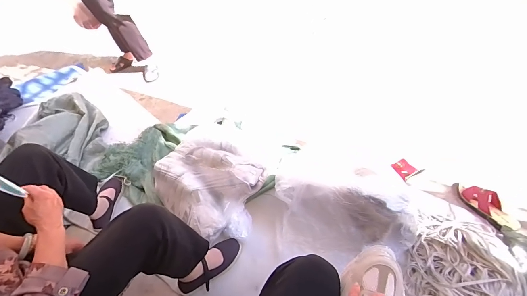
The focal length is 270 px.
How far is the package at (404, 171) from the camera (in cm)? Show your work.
Endpoints: (398, 160), (411, 176)
Actual size ≈ 8.4 cm
Size in the image = sqrt((411 - 398)^2 + (176 - 160)^2) = 21 px
Depth = focal length * actual size / size in the image = 270 * 8.4 / 21 = 108.0 cm
